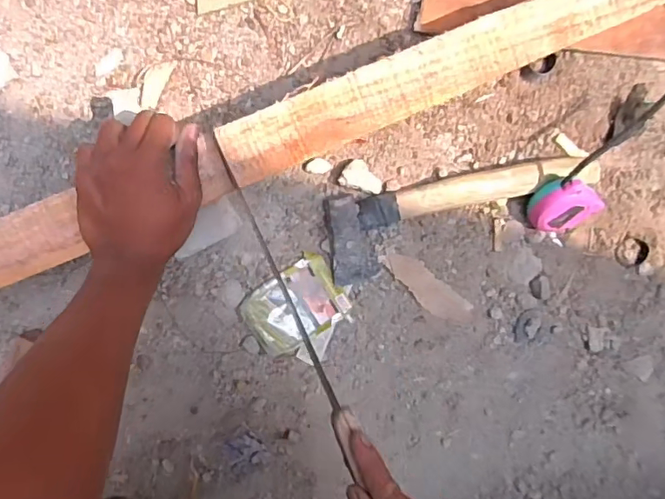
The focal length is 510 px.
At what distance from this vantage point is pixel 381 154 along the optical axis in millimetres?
600

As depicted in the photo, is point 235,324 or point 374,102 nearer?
point 374,102

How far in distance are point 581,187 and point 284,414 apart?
0.415 meters

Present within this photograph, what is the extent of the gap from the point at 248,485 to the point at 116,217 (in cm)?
37.6

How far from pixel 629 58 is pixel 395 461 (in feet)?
1.767

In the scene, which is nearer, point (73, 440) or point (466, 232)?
point (73, 440)

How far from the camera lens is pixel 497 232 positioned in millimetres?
642

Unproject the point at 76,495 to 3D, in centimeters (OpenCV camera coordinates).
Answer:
(-12.9, 12.5, 23.8)

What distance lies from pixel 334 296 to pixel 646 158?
1.348ft

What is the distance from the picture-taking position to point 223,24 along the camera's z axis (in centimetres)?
54.8

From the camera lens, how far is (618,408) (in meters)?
0.714

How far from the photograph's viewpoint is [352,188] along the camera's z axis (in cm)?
58.7

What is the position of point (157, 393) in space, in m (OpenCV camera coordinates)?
(-0.203, 0.167, 0.565)

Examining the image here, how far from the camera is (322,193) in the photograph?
58.7 cm

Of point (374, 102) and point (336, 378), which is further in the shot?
point (336, 378)

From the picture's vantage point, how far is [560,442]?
69.2 cm

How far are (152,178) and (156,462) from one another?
1.170 ft

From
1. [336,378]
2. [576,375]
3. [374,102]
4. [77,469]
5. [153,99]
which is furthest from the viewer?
[576,375]

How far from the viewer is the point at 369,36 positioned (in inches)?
23.03

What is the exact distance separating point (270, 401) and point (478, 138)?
0.390m

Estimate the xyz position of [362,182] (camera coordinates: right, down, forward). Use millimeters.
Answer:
(30, -73, 582)

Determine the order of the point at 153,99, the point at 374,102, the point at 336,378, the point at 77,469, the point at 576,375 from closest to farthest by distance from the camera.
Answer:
1. the point at 77,469
2. the point at 374,102
3. the point at 153,99
4. the point at 336,378
5. the point at 576,375

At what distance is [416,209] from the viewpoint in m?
0.595
